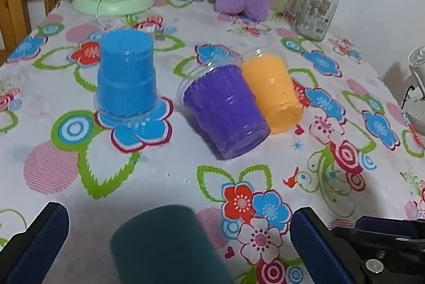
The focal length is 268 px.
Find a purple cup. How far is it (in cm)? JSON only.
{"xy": [225, 113], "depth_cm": 23.9}
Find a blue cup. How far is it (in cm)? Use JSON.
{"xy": [127, 79], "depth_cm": 25.2}
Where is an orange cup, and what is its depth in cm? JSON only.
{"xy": [270, 92], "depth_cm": 26.8}
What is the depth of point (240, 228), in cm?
21.4
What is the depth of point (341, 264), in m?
0.066
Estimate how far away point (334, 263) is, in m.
0.069
